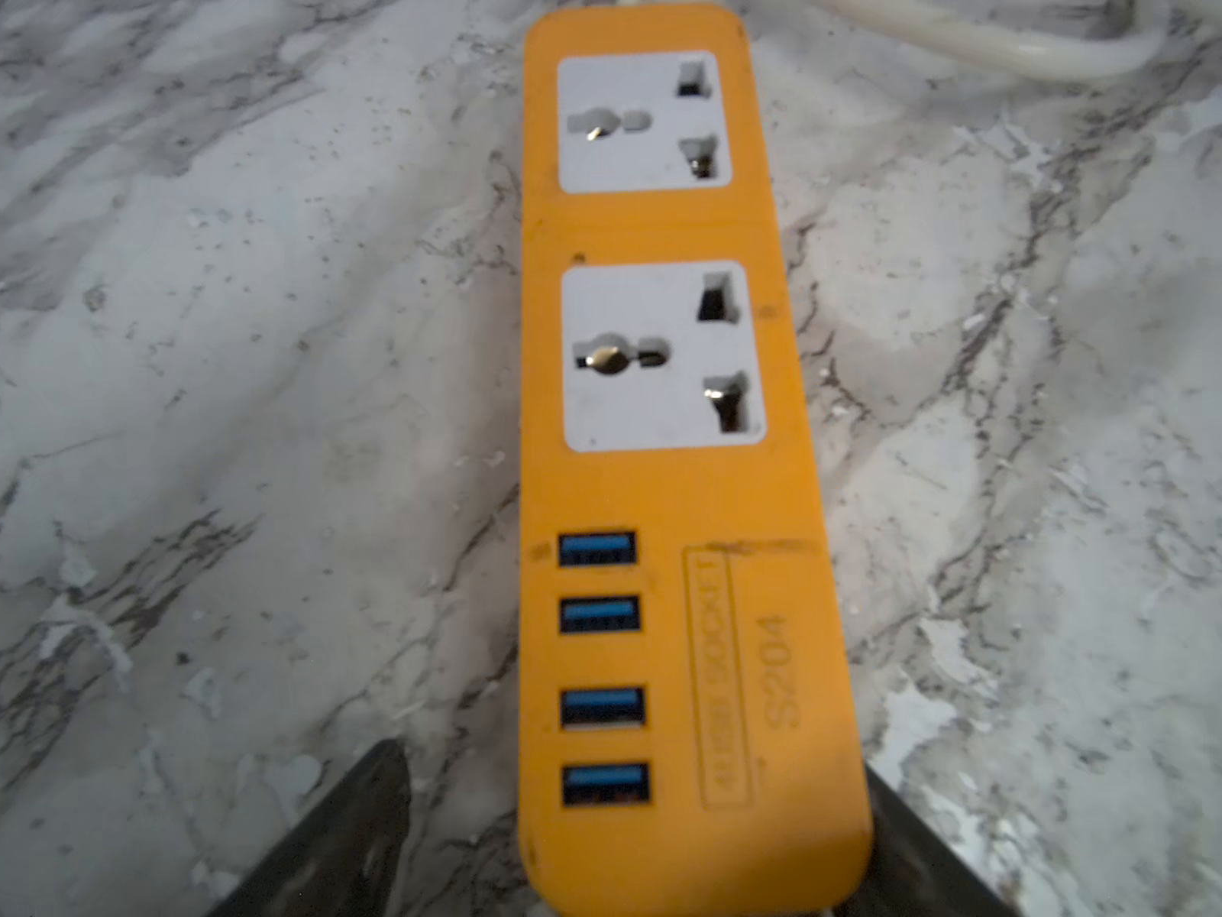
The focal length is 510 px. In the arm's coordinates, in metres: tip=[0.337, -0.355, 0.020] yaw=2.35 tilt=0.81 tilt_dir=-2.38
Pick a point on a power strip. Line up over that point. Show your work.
Power strip: pixel (690, 743)
Where the gripper would land: (599, 758)
Error right in the picture ≈ 0.013 m
Error up in the picture ≈ 0.006 m
Picture right, in the arm's axes = (cos(yaw), sin(yaw)) = (cos(2.35), sin(2.35)) = (-0.703, 0.711)
Picture up, in the arm's axes = (-sin(yaw), cos(yaw)) = (-0.711, -0.703)
Move = error right × picture right + error up × picture up = 0.013 × (-0.703, 0.711) + 0.006 × (-0.711, -0.703) = (-0.013, 0.005) m
Goal = tip + move = (0.337, -0.355) + (-0.013, 0.005) = (0.324, -0.350) m
Length of the move = √((-0.013)² + 0.005²) = 0.014 m
Lined up to begin with (within 0.02 m)? 0.014 < 0.02, so yes
